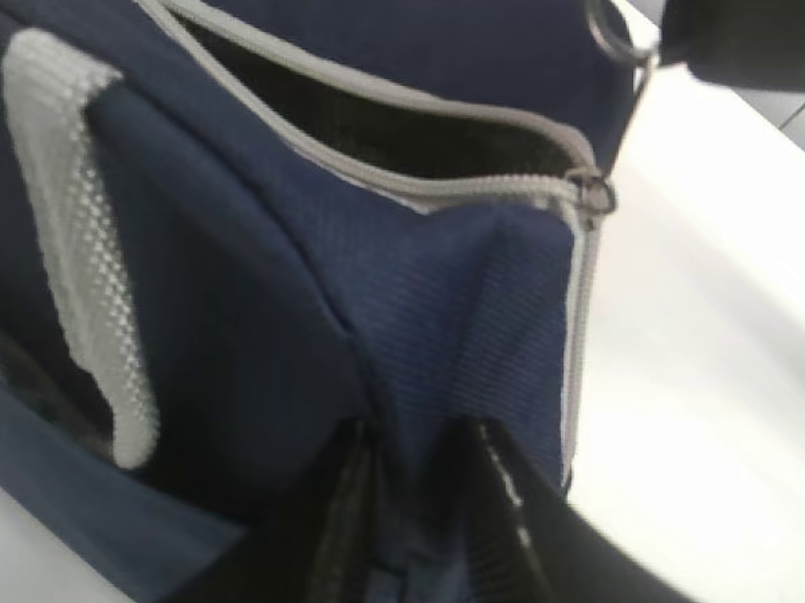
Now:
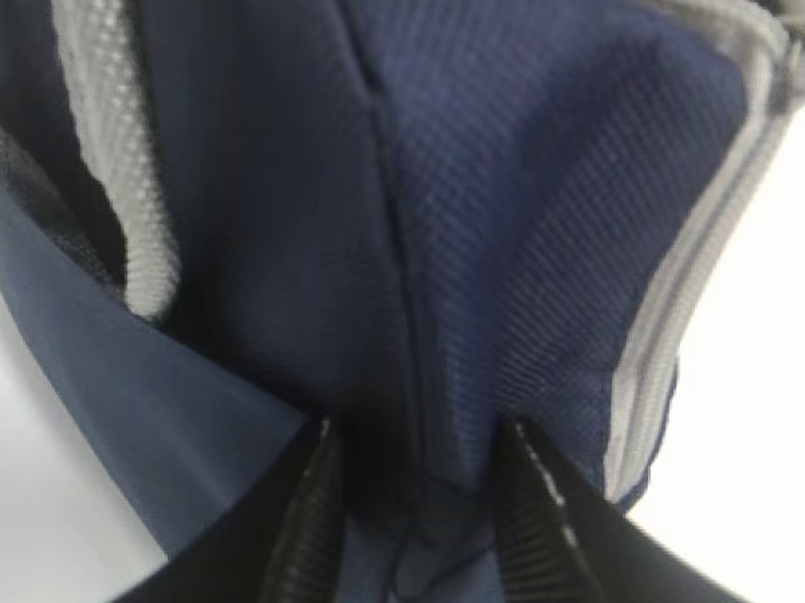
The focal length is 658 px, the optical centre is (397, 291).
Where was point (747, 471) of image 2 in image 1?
[660, 505]
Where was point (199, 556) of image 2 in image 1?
on the gripper
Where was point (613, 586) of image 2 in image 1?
on the gripper
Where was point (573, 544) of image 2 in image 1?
on the gripper
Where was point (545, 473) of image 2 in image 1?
on the gripper
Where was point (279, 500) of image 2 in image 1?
on the gripper
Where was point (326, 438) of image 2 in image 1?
on the gripper
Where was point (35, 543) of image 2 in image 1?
out of view
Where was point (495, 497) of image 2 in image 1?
on the gripper
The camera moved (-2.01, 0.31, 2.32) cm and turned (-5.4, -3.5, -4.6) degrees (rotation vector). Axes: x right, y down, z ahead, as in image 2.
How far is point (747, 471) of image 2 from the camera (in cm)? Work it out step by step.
Same point in image 1: (660, 505)
Lens distortion: small
Corrected for the turn = (660, 505) rotated by (5.4, 3.5, 4.6) degrees = (684, 465)
Parallax in x = 684 - 747 = -63 px
Pixels from centre = 684 - 397 = 287 px
Depth = (focal length · move right - pixels from centre · move ahead) / parallax = (658 · (-2.01) - 287 · 2.32) / (-63) = (-1322.58 - 665.84) / (-63) = -1988.42 / (-63) = 31.6 cm
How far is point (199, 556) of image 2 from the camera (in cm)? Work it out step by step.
Same point in image 1: it moves with the camera, so can't triangulate
Depth by eye ≈ 7.6 cm
